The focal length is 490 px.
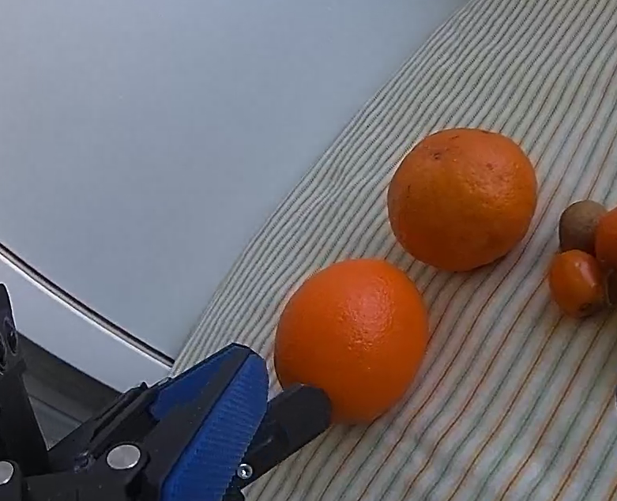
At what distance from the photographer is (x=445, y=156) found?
0.22m

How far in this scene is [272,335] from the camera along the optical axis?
320mm

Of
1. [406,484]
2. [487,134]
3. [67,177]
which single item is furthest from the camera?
[67,177]

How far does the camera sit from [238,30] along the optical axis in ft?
1.10

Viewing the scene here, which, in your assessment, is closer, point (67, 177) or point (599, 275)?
point (599, 275)

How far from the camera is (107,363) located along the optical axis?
35.9 cm

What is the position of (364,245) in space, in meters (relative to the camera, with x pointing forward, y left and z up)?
(0.304, -0.035, 0.003)

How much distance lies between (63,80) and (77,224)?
10.0cm

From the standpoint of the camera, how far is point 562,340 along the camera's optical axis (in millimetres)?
184

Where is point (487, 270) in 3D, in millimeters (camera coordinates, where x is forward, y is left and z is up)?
(230, -88, -10)

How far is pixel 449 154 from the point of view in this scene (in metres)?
0.22

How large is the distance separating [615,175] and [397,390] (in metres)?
0.15

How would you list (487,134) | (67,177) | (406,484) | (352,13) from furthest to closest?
(352,13) → (67,177) → (487,134) → (406,484)

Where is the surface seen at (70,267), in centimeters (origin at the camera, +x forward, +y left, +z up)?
(33.2, 17.9, -1.4)

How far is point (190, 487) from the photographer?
3.00 inches

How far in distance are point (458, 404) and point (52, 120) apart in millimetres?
303

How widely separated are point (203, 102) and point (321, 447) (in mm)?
246

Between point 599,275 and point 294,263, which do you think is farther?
point 294,263

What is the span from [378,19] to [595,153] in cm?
23.5

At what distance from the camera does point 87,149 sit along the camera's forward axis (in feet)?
1.03

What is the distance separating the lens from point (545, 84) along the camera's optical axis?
27.5 centimetres

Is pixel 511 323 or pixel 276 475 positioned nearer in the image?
pixel 511 323

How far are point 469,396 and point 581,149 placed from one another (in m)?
0.15
